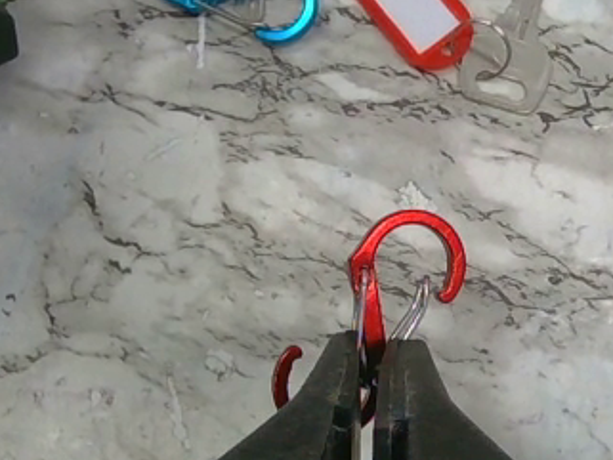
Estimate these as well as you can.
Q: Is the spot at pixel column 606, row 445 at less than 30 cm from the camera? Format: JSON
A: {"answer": true}
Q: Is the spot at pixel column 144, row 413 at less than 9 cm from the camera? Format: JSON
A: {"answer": false}
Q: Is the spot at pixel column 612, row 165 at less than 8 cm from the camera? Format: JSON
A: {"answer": false}
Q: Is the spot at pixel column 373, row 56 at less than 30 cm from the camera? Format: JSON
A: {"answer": true}
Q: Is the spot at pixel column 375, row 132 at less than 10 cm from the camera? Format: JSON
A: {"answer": false}
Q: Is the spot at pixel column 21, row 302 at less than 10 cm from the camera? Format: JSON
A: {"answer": false}
